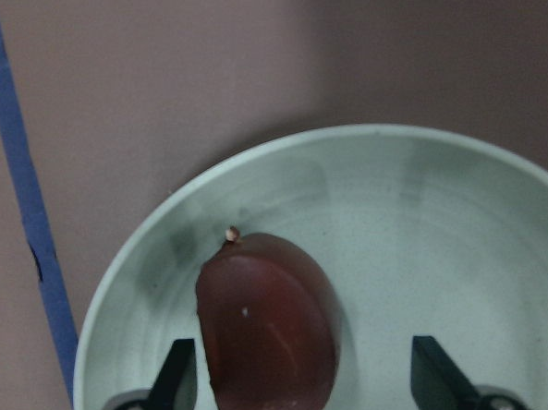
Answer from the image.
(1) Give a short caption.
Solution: Shiny reddish-brown object on a pale dish
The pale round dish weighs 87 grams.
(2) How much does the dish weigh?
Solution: 87 grams
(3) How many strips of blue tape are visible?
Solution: There is one strip of blue tape.
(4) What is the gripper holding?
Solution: The gripper isn't holding anything; its jaws are open.
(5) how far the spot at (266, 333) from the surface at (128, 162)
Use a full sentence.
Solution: The direct distance between the spot at (266, 333) and the surface at (128, 162) works out to 0.080 m.
